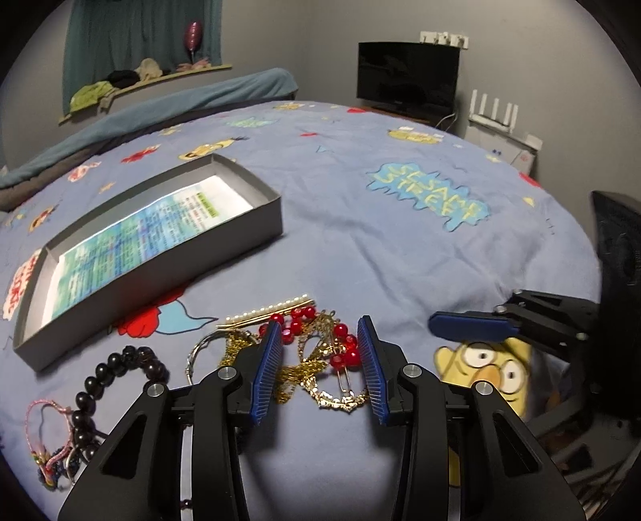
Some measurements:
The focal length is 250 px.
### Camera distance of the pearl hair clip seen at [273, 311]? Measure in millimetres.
About 149 mm

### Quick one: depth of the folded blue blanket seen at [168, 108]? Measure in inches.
About 29.8 in

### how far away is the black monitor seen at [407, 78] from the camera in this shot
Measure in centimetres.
About 108.4 cm

